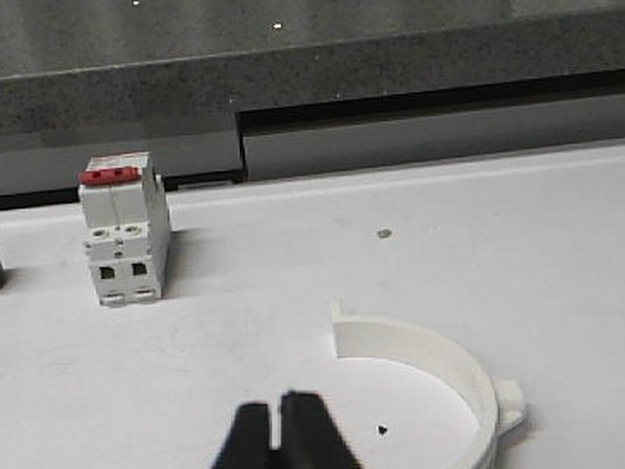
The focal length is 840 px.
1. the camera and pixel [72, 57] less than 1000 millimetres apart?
yes
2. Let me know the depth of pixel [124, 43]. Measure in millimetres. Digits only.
575
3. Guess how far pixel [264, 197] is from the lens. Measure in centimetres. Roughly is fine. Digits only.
57
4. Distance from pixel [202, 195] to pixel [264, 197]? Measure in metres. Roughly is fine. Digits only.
0.04
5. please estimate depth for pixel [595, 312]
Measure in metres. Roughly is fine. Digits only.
0.43
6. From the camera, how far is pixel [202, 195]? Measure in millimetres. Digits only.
579
